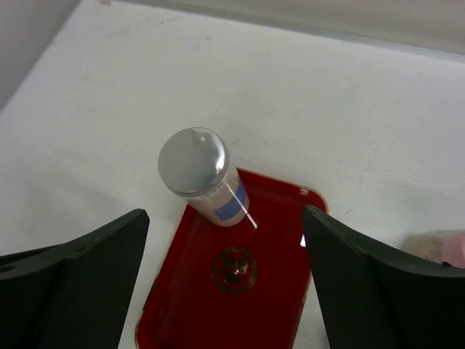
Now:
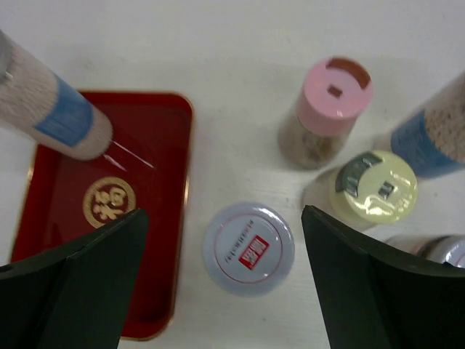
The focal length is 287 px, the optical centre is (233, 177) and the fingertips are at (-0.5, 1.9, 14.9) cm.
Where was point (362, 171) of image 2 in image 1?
out of view
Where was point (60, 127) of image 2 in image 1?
[227, 210]
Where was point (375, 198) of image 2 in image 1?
out of view
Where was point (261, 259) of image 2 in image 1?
out of view
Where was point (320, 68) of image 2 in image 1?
out of view
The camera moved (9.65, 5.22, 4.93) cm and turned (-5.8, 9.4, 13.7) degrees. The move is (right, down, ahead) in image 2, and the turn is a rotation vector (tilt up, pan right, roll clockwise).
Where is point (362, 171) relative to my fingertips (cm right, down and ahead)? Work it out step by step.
Same point in image 1: out of view, so can't triangulate
Depth ≈ 18.0 cm
Right of the camera = (x - centre x) × depth / focal length = (362 - 233) × 18.0 / 287 = 8.1 cm
Down from the camera = (y - centre y) × depth / focal length = (171 - 177) × 18.0 / 287 = -0.4 cm
Offset = (right, down, depth) - fingertips = (8.1, -0.4, 18.0) - (-0.5, 1.9, 14.9) = (8.6, -2.3, 3.1) cm
Is that point where the fingertips would close? no
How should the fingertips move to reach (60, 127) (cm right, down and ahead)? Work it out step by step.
Same point in image 1: (227, 210)
Lens distortion: small
Corrected for the turn = (227, 210) rotated by (5.8, -9.4, -13.7) degrees = (185, 187)
Shift in x = 185 - 60 = 125 px
Pixels from centre = 185 - 233 = -48 px
Depth = (focal length × move right - pixels from centre × move ahead) / shift = (287 × 9.65 - (-48) × 4.93) / 125 = (2769.55 - (-236.64)) / 125 = 3006.19 / 125 = 24.0 cm
Right of the camera ≈ -14.6 cm
Down from the camera ≈ -4.2 cm
Offset = (right, down, depth) - fingertips = (-14.6, -4.2, 24.0) - (-0.5, 1.9, 14.9) = (-14.1, -6.1, 9.1) cm
Is that point where the fingertips would close? no
